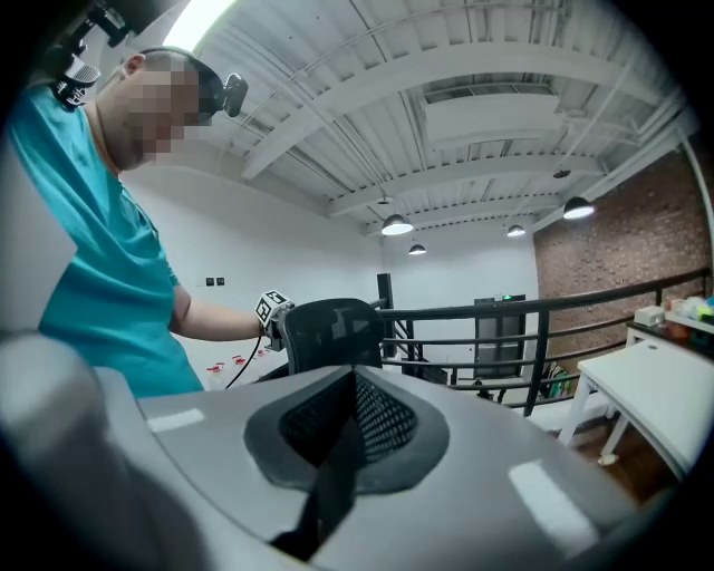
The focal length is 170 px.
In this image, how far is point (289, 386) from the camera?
73 millimetres

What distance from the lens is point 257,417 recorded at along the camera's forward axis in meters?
0.048

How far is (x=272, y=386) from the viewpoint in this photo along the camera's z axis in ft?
0.235

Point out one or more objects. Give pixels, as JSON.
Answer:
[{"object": "backrest", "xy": [329, 330]}]

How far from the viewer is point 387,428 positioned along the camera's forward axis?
0.064 meters

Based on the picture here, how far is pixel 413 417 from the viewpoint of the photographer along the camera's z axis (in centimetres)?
5.3

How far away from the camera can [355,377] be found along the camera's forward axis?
95 millimetres

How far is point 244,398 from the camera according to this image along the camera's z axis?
5.7 centimetres

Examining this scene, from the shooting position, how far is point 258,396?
0.061 meters
